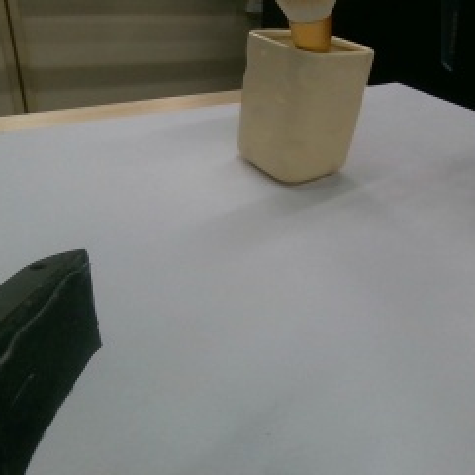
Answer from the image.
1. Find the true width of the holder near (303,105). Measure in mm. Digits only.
95
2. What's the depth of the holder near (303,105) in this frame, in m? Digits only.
0.320
